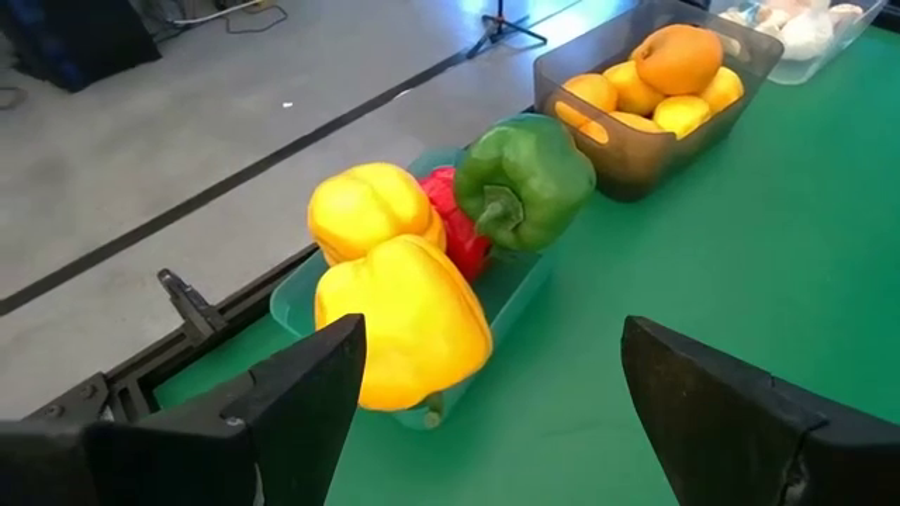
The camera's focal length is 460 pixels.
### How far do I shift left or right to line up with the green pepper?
28 millimetres to the right

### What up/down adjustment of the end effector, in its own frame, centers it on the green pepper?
12 millimetres up

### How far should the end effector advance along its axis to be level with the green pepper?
150 millimetres

